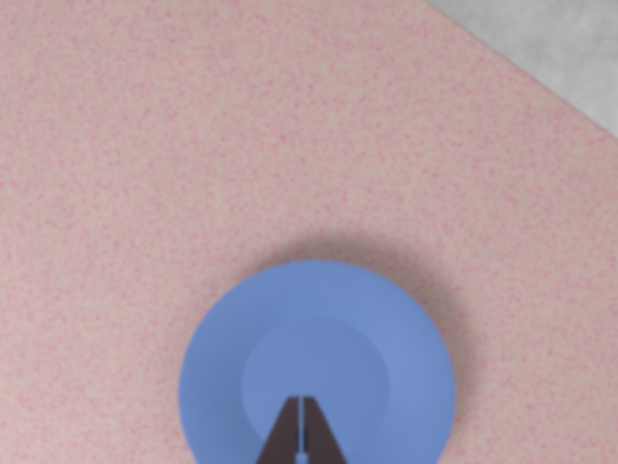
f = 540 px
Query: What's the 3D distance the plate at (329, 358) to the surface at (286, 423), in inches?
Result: 8
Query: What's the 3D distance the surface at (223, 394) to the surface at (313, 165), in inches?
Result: 6
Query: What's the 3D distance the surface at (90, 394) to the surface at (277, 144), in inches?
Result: 7
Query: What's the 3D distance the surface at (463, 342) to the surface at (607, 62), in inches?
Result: 40
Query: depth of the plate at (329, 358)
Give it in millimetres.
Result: 315
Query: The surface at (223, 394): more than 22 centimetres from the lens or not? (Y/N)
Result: Y
